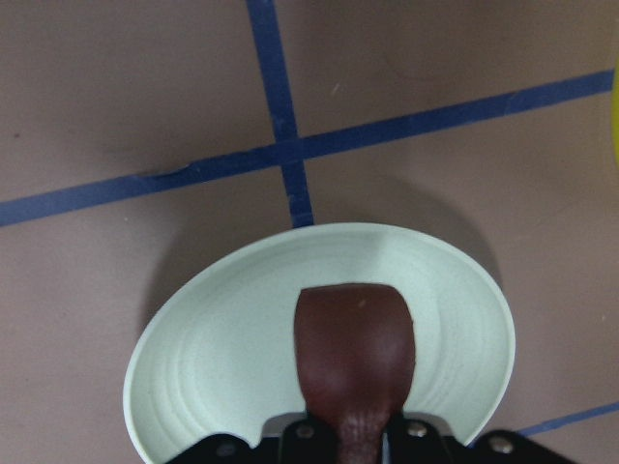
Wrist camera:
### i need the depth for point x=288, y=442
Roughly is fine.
Close to 11 cm.

